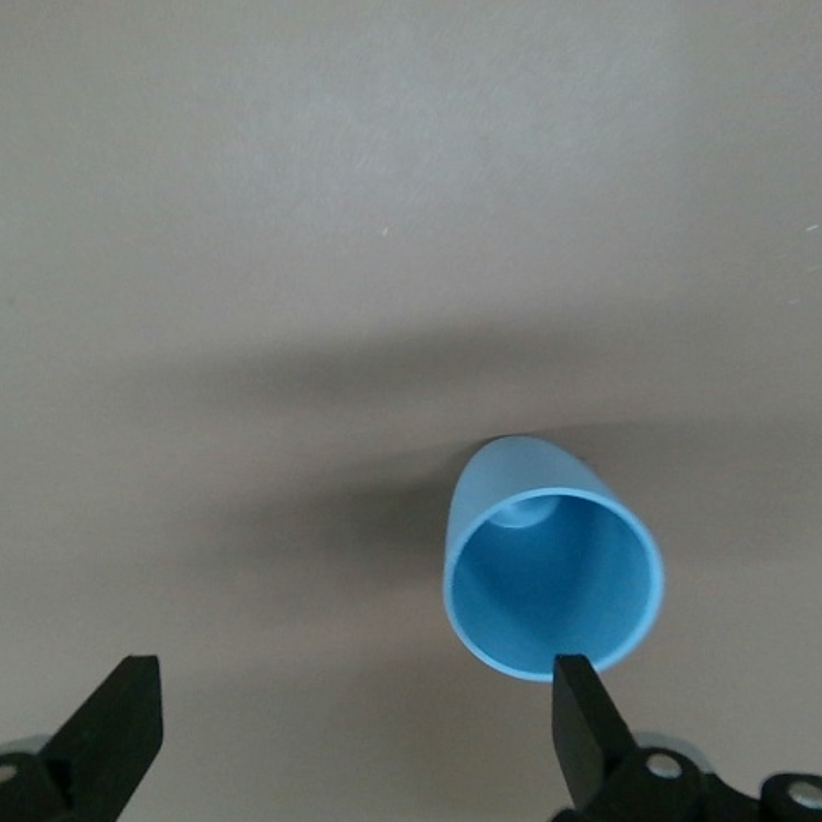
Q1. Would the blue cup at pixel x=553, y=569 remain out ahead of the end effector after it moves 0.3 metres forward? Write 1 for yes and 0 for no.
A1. 0

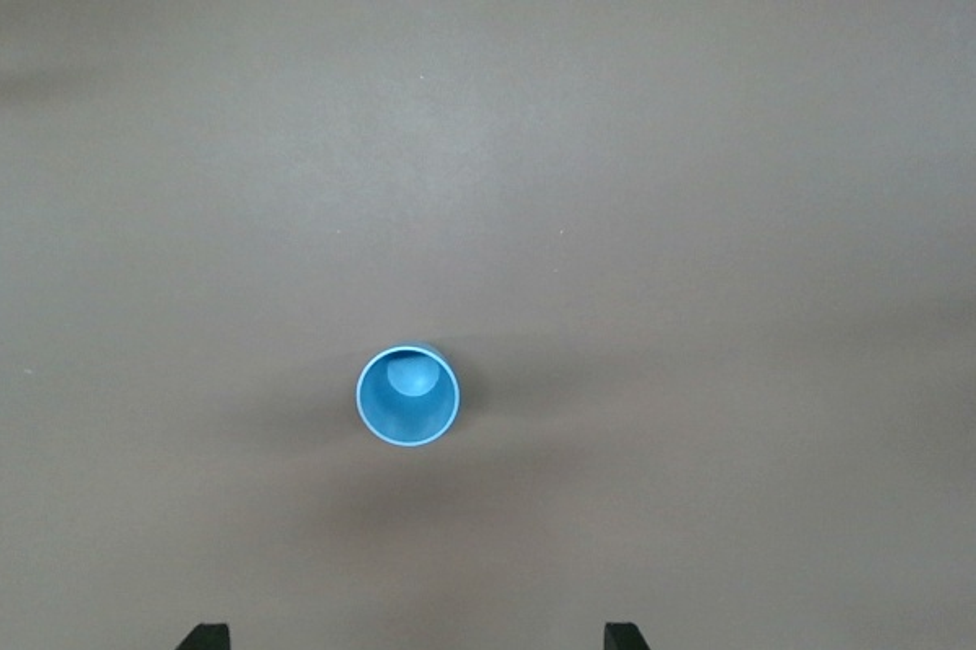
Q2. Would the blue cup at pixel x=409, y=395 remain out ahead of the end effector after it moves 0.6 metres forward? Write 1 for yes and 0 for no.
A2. 0

